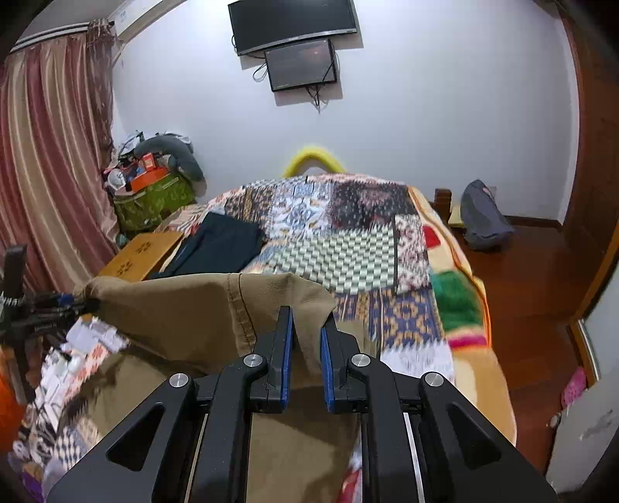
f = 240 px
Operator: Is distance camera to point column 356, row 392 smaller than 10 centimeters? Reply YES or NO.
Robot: YES
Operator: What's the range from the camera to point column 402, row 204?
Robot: approximately 0.577 meters
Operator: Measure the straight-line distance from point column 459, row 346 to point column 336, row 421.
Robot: approximately 0.191 meters
